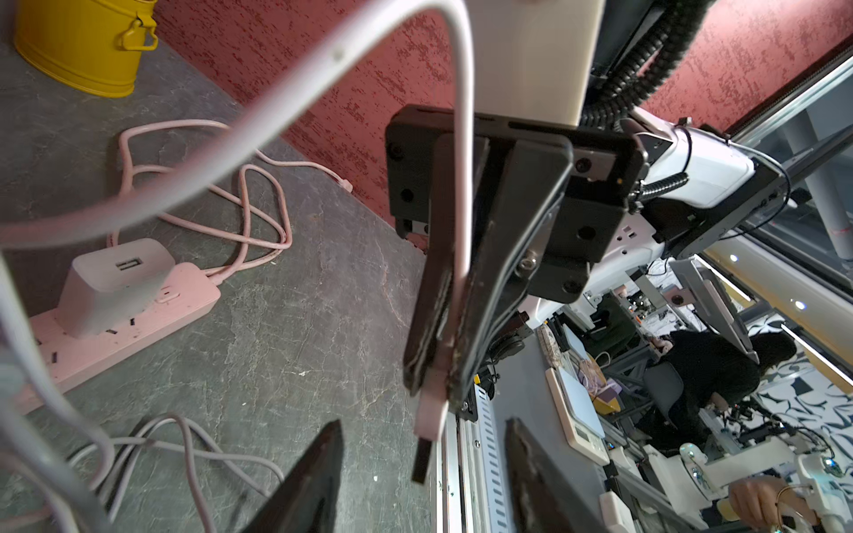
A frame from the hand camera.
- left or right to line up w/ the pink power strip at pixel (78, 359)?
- I'd say left.
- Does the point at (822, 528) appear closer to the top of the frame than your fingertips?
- No.
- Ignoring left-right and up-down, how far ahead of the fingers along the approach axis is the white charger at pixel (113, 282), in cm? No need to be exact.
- The white charger at pixel (113, 282) is 9 cm ahead.
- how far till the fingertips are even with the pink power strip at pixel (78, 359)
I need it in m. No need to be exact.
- Still 0.08 m.
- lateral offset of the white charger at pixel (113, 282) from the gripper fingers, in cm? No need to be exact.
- Close to 19 cm to the left.
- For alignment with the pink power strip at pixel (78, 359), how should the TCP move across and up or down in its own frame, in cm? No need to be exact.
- To center the pink power strip at pixel (78, 359) on the tool axis, the gripper moves 22 cm to the left and 5 cm down.
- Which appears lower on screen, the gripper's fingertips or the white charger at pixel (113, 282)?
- The gripper's fingertips are lower in the shot.
